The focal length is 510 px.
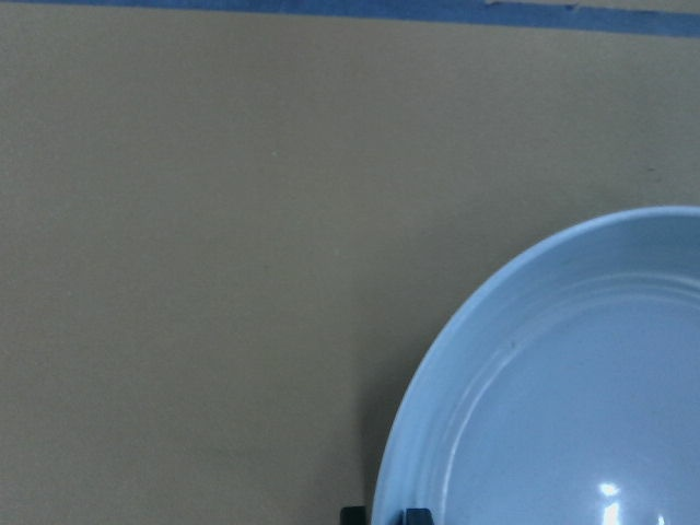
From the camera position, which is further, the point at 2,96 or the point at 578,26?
the point at 578,26

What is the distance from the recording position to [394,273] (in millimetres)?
168

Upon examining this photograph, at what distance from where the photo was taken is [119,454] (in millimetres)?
155

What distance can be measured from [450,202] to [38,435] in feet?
0.487

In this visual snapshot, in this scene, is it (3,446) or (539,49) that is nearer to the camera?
(3,446)

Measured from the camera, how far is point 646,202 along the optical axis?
180mm

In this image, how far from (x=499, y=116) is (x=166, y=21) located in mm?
118

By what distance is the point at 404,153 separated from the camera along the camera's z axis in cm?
17.3

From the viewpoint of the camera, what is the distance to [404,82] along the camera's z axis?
17.6 cm

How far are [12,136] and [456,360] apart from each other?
15.8 centimetres

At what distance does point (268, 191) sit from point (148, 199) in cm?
3.8

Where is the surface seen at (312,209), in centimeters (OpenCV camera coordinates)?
(-1.3, -1.9, 16.8)

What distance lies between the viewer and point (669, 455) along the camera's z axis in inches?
6.36

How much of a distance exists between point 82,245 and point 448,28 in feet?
0.470

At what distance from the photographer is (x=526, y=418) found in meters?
0.161

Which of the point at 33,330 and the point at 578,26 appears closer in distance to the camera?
the point at 33,330

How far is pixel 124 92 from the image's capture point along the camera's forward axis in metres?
0.166

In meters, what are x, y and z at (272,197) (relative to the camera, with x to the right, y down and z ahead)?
(-0.026, -0.022, 0.167)

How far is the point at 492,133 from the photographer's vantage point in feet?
0.580

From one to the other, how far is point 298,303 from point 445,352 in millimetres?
49

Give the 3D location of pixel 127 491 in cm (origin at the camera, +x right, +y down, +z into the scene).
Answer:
(-6.8, 6.9, 15.4)
